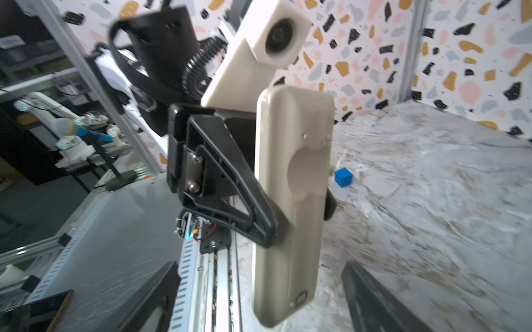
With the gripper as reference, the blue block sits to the right.
